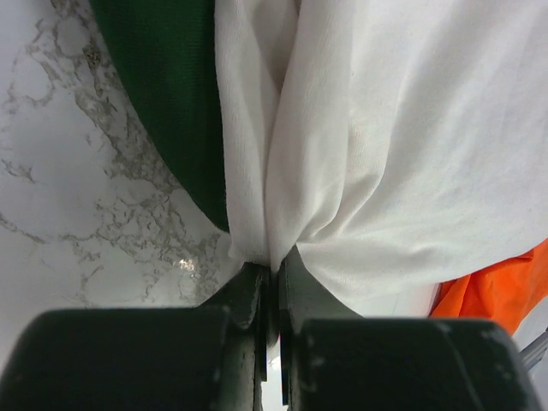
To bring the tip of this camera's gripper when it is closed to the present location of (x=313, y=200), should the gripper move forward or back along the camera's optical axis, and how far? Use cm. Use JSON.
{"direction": "back", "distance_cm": 2.9}

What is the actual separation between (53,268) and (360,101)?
0.414 ft

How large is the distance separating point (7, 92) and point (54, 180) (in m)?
0.027

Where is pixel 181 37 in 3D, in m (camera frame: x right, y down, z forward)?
(-0.028, -0.049, 0.097)

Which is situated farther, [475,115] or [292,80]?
[475,115]

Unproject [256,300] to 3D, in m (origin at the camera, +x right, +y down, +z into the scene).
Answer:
(-0.006, 0.023, 0.083)

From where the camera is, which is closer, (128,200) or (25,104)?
(25,104)

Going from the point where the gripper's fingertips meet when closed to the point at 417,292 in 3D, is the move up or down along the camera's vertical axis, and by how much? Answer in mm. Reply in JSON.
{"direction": "down", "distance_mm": 50}

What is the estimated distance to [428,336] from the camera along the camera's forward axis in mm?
32

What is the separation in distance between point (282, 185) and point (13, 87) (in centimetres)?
8.1

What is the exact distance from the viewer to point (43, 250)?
0.109 meters

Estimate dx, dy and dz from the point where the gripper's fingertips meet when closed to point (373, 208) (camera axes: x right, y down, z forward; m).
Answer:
(0.046, -0.018, 0.007)

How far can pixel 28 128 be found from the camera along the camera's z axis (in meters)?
0.095

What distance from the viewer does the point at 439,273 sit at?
201 mm

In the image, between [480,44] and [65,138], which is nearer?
[65,138]

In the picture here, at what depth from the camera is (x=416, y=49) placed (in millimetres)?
134

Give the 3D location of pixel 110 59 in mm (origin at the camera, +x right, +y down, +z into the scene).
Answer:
(-50, -44, 99)

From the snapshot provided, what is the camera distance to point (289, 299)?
8.4cm

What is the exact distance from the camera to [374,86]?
0.132 meters

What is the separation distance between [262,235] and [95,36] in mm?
79

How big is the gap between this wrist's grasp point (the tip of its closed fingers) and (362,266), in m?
0.053

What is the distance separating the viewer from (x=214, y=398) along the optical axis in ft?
0.106

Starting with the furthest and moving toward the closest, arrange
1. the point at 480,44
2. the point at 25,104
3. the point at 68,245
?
the point at 480,44, the point at 68,245, the point at 25,104

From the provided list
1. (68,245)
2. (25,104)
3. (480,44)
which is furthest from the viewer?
(480,44)

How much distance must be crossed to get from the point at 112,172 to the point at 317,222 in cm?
7.5

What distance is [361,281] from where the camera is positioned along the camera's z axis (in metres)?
0.180

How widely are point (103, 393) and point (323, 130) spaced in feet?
0.321
